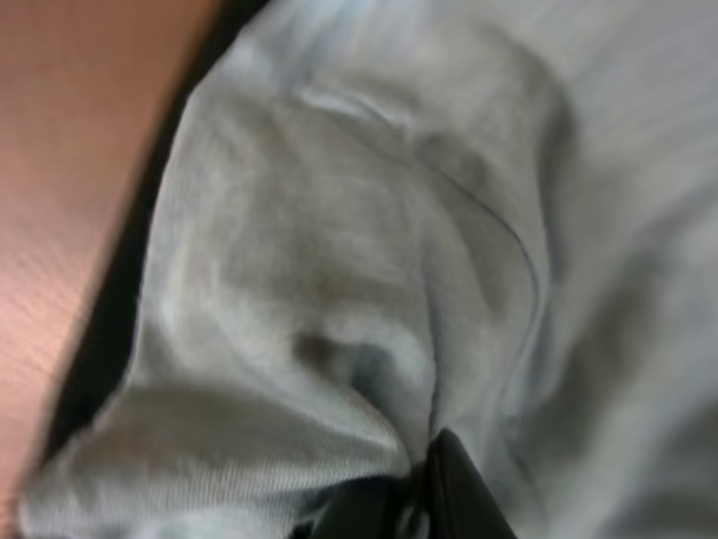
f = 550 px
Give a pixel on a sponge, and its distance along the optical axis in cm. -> No sponge in view
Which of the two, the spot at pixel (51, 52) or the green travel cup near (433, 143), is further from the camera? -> Not in the image
